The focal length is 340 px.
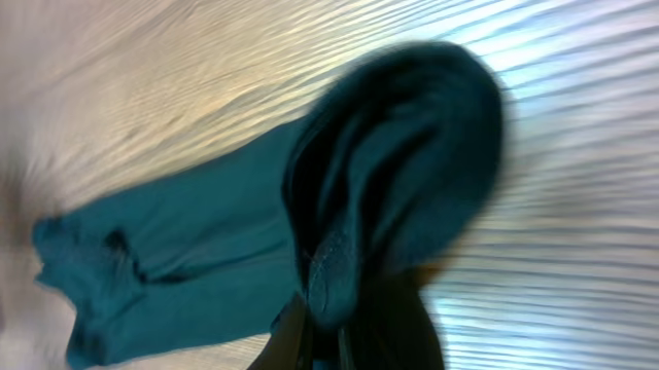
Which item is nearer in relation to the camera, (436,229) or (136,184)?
(436,229)

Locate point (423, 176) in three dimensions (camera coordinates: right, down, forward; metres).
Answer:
(0.061, -0.005, 0.209)

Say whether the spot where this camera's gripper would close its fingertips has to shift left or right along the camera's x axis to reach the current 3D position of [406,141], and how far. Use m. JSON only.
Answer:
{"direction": "right", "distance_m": 0.051}

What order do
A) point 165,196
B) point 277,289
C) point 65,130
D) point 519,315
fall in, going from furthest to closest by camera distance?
point 65,130 > point 165,196 > point 277,289 > point 519,315

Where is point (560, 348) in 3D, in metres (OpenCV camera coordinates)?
(0.138, 0.098, 0.195)

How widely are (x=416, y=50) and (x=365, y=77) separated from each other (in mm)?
36

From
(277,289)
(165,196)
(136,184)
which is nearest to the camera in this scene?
(277,289)

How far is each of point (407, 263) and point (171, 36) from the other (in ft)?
0.95

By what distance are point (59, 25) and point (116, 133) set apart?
160mm

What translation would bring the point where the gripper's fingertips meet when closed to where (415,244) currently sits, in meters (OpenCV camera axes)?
(0.058, 0.005, 0.123)

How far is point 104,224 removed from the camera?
1.243ft

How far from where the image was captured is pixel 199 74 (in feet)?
0.98

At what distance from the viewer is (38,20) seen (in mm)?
413

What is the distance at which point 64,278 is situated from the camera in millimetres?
408

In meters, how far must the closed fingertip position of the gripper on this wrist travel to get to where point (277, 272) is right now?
0.18

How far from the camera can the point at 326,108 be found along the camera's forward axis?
9.35 inches

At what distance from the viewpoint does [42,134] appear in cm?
44.6

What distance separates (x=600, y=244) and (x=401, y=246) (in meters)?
0.11

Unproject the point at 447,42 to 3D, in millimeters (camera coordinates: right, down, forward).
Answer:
(74, -86, 202)

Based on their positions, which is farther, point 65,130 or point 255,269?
point 65,130

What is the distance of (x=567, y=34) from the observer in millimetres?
175

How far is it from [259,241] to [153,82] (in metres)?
0.20

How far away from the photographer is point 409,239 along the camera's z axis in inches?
8.53

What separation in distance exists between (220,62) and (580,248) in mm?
290

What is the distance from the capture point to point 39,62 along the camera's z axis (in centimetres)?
42.6

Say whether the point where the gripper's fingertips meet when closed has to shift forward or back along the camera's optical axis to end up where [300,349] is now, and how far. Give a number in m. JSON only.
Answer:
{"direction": "back", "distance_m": 0.031}

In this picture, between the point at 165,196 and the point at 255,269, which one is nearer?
the point at 255,269
